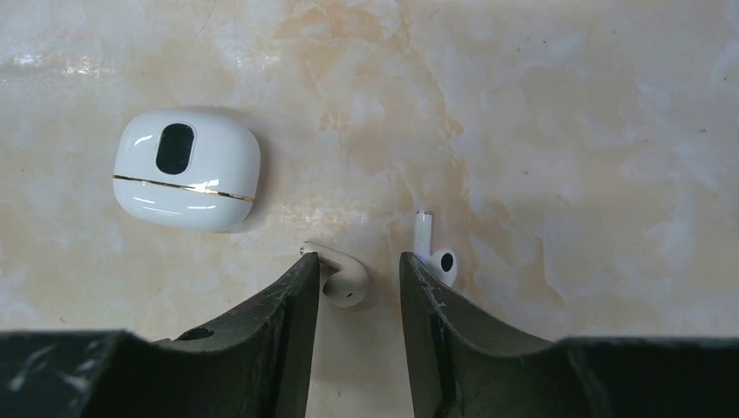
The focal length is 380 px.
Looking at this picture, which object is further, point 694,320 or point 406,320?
point 694,320

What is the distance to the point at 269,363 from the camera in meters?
0.070

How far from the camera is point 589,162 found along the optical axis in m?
0.152

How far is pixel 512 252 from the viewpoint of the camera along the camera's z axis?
0.151m

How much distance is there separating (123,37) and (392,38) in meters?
0.118

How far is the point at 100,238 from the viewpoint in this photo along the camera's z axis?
0.159 meters

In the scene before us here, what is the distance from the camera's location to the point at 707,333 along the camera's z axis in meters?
0.146

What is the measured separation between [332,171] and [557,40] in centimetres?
10.8

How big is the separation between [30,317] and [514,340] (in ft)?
0.633

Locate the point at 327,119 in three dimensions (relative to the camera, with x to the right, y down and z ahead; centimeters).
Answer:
(-1.8, -3.8, 15.7)

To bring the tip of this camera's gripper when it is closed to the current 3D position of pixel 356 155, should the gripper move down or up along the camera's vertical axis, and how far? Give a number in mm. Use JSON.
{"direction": "up", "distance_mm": 44}

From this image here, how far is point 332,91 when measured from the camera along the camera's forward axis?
0.158m

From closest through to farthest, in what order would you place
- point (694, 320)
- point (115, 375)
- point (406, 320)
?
point (115, 375), point (406, 320), point (694, 320)

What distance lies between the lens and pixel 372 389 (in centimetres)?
15.0

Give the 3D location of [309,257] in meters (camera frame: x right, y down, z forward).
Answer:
(-0.022, 0.017, 0.139)

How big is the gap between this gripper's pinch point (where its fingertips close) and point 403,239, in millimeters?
20

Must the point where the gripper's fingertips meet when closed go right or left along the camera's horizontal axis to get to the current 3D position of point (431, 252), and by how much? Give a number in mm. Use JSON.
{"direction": "right", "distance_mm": 29}

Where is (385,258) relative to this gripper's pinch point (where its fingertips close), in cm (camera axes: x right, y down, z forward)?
(1.0, -0.2, 0.4)

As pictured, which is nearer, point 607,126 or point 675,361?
point 675,361

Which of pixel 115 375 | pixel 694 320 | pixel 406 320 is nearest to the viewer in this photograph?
pixel 115 375

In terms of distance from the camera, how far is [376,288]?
15.2cm

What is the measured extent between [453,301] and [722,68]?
0.513 ft

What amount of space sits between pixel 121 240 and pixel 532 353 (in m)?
0.170

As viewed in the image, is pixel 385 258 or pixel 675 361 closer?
pixel 675 361

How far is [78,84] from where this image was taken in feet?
0.536

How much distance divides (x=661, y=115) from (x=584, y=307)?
3.32 inches

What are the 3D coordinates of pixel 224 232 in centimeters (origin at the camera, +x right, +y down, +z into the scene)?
(-6.0, 0.9, 15.6)
